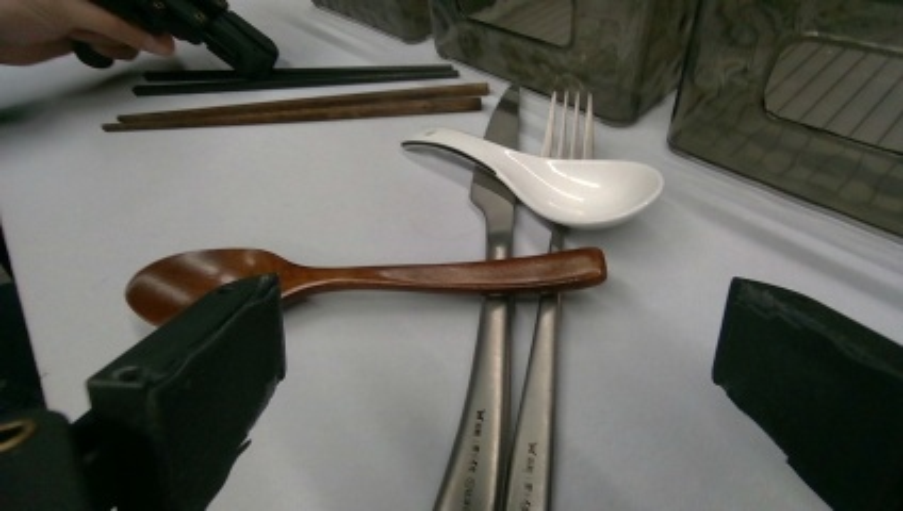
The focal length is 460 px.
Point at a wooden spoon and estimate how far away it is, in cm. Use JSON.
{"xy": [352, 279], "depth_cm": 16.7}
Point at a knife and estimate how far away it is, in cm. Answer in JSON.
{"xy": [490, 309], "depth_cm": 16.3}
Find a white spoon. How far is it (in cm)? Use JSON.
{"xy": [565, 184], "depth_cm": 18.9}
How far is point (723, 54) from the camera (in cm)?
17.2
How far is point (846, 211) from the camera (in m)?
0.172
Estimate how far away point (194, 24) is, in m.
0.287
